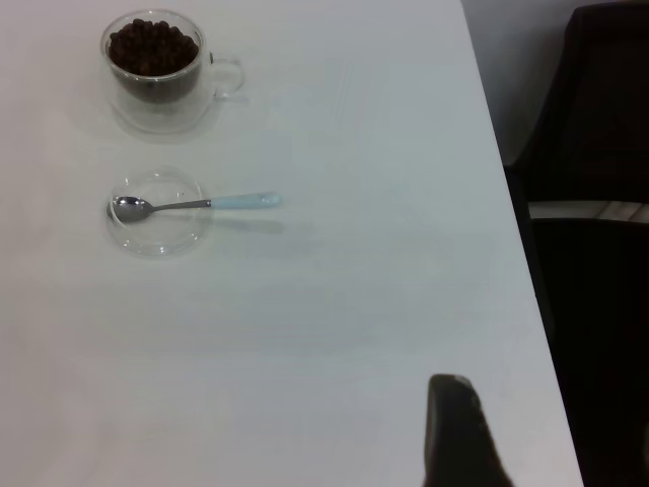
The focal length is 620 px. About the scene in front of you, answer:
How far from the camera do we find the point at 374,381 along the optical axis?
0.48m

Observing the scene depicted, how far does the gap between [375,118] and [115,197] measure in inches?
10.30

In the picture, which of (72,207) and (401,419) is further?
(72,207)

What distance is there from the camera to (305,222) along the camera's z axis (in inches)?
21.58

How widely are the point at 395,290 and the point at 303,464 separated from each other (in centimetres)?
16.2

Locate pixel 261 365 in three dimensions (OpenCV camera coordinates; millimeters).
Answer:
(-45, 90, 478)

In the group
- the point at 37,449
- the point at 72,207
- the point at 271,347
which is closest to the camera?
the point at 37,449

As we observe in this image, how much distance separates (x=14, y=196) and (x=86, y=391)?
0.618 feet

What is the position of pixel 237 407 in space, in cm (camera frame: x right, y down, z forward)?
(-6.0, 11.8, 46.0)

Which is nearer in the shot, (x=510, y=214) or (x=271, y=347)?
(x=271, y=347)

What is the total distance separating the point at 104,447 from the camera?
1.432 feet

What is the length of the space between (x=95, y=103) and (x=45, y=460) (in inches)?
12.86

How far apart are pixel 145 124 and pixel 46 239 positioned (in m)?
0.14

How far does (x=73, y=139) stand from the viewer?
0.57m

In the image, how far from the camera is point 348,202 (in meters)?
0.56

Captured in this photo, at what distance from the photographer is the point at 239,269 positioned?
51.8cm

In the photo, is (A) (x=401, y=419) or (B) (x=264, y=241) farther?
(B) (x=264, y=241)

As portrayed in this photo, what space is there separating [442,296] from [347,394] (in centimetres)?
12.0

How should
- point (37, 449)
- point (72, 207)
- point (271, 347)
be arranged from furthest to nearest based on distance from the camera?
1. point (72, 207)
2. point (271, 347)
3. point (37, 449)

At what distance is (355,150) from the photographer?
595mm

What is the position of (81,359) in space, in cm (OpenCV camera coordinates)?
(-17.8, 8.3, 46.6)

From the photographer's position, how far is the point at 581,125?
0.82 m

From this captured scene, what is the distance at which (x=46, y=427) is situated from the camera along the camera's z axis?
1.440 ft
